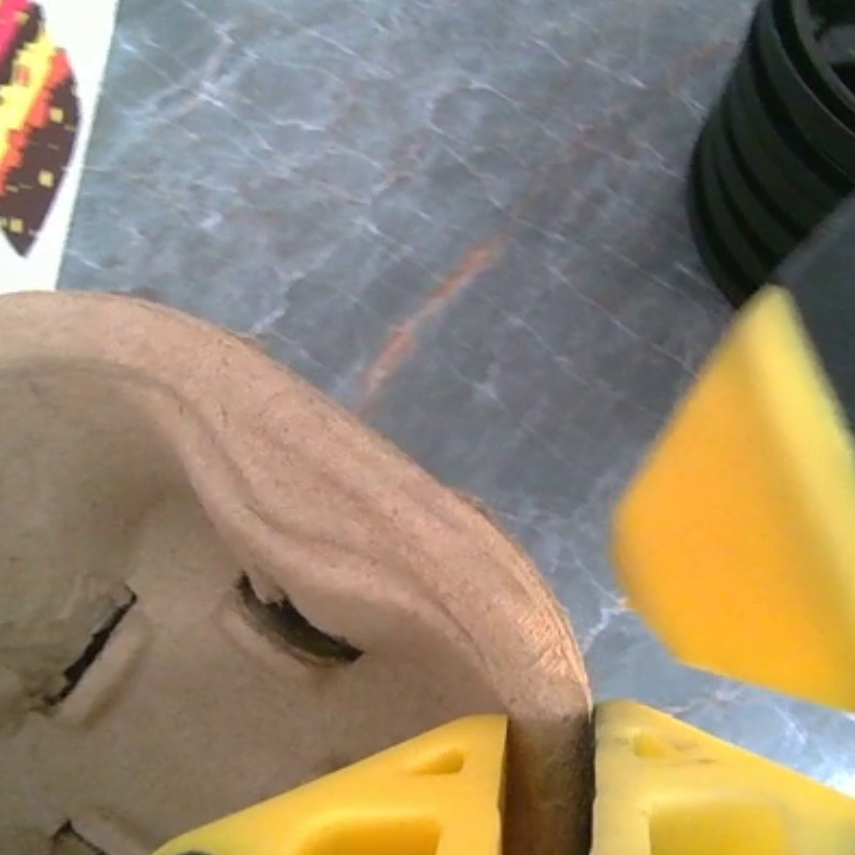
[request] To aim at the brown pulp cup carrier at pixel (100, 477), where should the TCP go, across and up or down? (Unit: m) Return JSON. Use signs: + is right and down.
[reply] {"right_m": -0.058, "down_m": -0.021}
